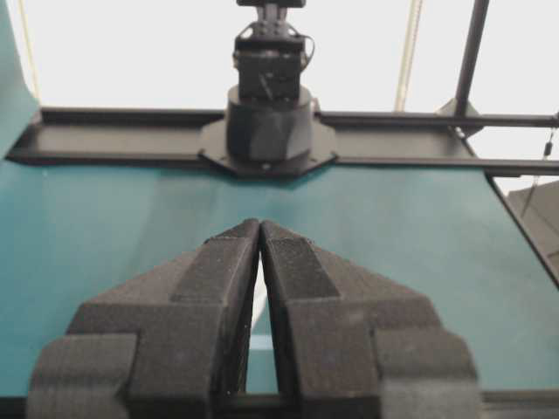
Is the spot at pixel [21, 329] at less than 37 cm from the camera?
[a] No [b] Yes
[a]
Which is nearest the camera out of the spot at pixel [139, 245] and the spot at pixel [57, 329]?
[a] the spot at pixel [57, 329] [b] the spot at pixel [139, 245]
[a]
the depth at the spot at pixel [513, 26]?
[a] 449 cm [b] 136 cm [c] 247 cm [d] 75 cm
[b]
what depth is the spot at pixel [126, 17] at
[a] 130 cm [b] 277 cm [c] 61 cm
[a]
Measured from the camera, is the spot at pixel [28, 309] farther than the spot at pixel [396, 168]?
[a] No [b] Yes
[a]
